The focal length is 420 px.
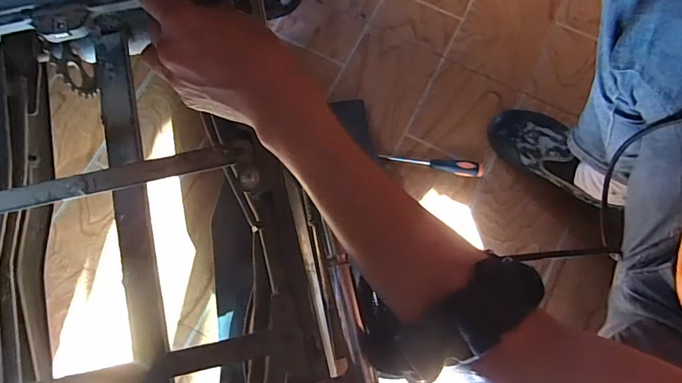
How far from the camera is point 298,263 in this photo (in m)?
0.364

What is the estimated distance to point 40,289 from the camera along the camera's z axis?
44.7cm

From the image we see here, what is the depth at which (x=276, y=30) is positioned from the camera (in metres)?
0.775

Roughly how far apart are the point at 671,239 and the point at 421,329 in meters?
0.355

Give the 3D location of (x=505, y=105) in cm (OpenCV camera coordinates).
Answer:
(28.4, -14.8, 73.5)

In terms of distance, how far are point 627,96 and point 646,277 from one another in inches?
8.83

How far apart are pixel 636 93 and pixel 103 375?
1.660 feet

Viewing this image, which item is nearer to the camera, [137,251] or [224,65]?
[224,65]

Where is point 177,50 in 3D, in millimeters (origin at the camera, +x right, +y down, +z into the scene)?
(-114, -98, 295)

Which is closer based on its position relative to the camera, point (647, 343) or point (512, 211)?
point (647, 343)

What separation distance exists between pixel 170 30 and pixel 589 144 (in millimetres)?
523

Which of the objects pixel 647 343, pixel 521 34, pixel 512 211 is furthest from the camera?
pixel 521 34

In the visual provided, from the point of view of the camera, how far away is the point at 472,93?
0.742 meters

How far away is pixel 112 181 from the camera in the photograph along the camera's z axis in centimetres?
35.9

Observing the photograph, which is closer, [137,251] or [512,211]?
[137,251]

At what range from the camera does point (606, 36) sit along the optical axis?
0.359m

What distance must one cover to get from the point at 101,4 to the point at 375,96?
47.0 cm

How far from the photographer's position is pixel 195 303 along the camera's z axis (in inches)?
26.67

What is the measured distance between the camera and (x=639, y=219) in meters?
0.481

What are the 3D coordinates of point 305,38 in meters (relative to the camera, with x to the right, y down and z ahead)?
(-0.065, -0.279, 0.770)

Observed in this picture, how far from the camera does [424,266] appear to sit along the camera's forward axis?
27.4cm

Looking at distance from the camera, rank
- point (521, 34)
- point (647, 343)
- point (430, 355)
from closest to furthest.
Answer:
point (430, 355), point (647, 343), point (521, 34)

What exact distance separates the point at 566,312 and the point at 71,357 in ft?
2.508
